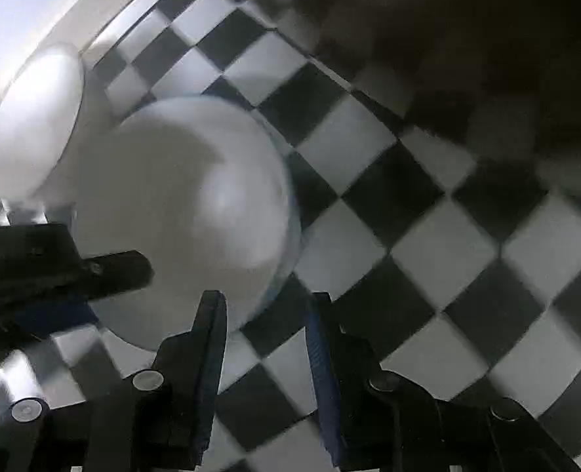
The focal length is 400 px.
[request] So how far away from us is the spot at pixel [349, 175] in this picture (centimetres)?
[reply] Roughly 21.0 cm.
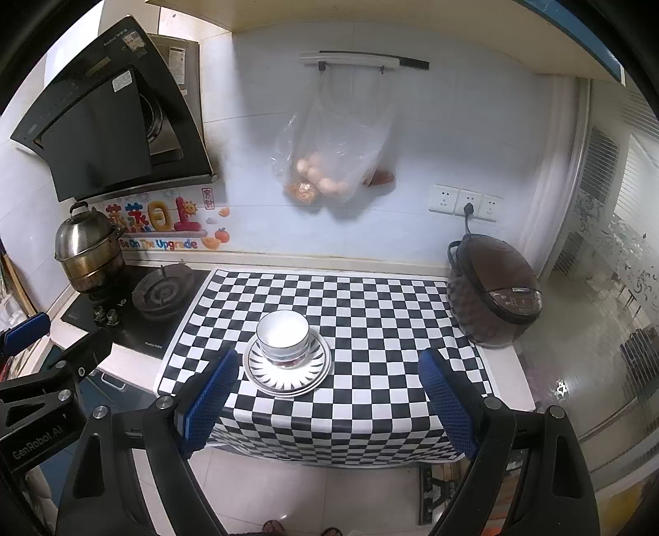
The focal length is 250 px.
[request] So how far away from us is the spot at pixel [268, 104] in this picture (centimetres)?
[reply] Roughly 57.0 cm.
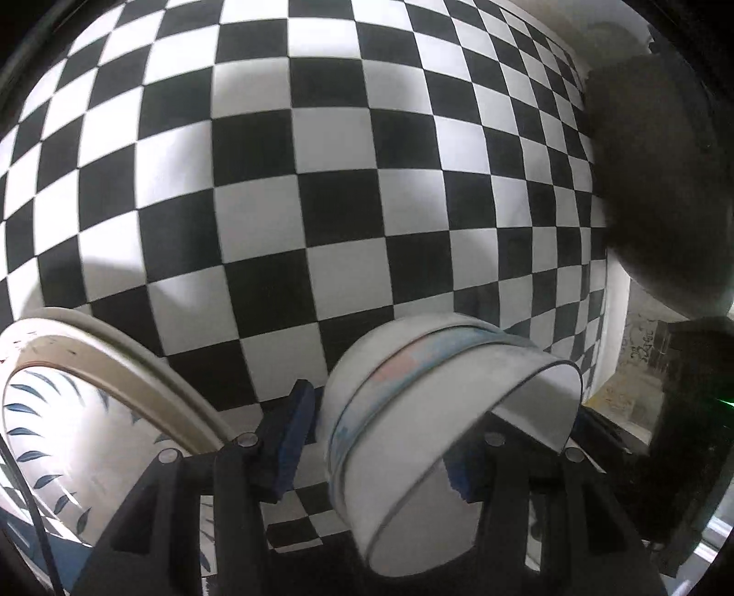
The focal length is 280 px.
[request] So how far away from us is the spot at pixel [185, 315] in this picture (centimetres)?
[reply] Roughly 12.5 cm.
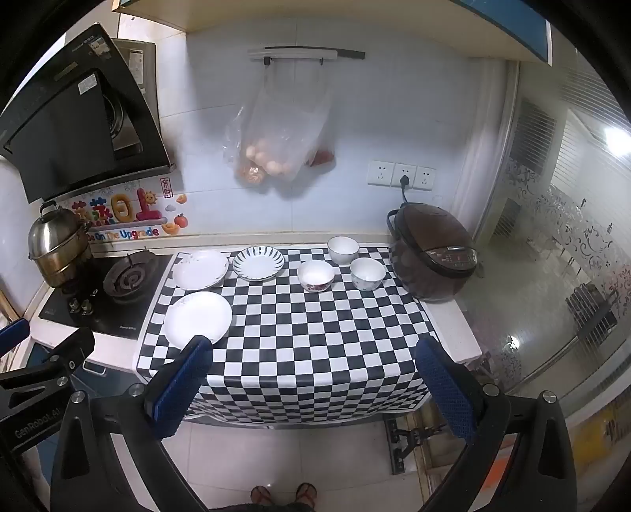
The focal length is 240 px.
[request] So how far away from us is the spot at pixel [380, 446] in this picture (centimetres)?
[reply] Roughly 97.4 cm.
